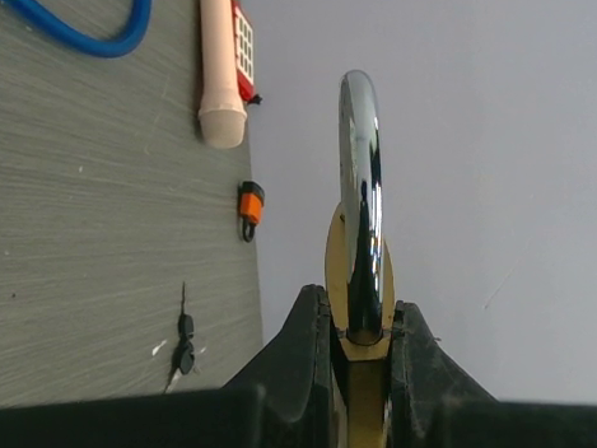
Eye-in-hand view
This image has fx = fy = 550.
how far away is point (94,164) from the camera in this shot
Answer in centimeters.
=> About 42 cm.
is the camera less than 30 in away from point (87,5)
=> Yes.
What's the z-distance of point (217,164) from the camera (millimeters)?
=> About 652 mm.
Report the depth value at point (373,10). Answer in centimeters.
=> About 78 cm.
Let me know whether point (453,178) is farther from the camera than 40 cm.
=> Yes.
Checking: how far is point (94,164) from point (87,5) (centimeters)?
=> About 12 cm.
